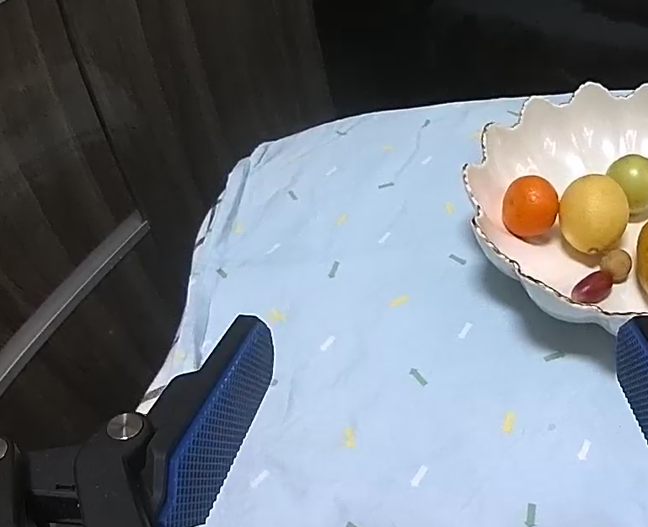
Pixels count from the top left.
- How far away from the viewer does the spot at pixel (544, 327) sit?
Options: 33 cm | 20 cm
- 33 cm
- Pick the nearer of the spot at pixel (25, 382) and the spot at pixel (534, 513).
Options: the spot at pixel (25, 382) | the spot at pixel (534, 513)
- the spot at pixel (534, 513)
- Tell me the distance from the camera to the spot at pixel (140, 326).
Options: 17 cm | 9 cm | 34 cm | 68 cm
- 68 cm
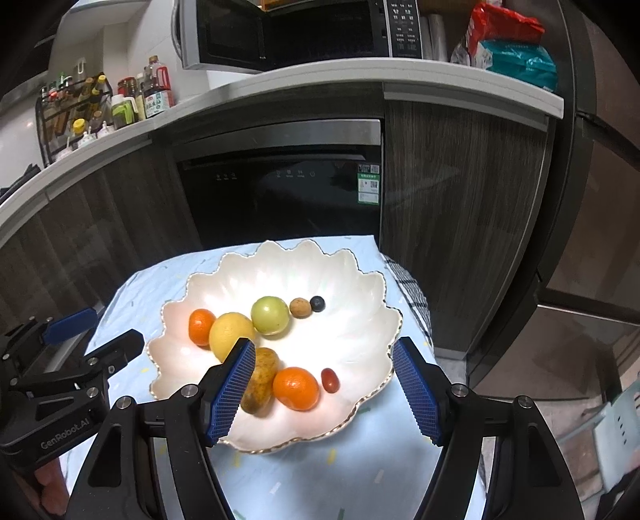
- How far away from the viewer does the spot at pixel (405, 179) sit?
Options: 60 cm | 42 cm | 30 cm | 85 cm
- 42 cm
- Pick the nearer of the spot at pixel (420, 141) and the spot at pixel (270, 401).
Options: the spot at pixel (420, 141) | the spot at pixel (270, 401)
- the spot at pixel (270, 401)
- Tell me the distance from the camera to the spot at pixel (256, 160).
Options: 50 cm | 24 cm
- 50 cm
